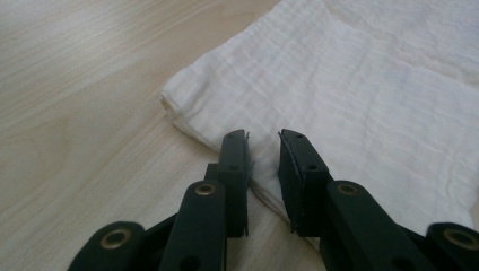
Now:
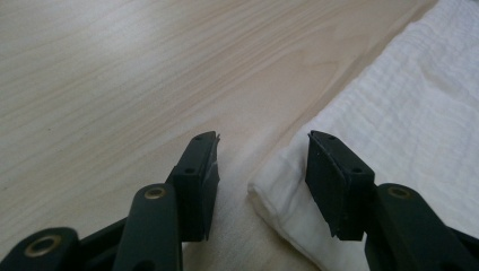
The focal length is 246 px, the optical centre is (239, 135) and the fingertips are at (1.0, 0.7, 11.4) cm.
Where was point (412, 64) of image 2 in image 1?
[317, 1]
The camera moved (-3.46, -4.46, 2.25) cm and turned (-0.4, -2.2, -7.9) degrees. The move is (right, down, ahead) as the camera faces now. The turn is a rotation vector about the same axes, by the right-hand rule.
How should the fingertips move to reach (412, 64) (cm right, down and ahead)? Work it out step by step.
Match in image 1: (317, 1)
Lens distortion: small
Corrected for the turn = (317, 1) rotated by (0.4, 2.2, 7.9) degrees = (346, 10)
Disparity in x = 346 - 412 = -66 px
Pixels from centre = 346 - 239 = 107 px
Depth = (focal length × move right - pixels from centre × move ahead) / disparity = (246 × (-3.46) - 107 × 2.25) / (-66) = (-851.16 - 240.75) / (-66) = -1091.91 / (-66) = 16.5 cm
Right of the camera ≈ 11.8 cm
Down from the camera ≈ -4.8 cm
From the fingertips = (right, down, depth) - fingertips = (11.8, -4.8, 16.5) - (1.0, 0.7, 11.4) = (10.8, -5.5, 5.1) cm
Between the fingers? no
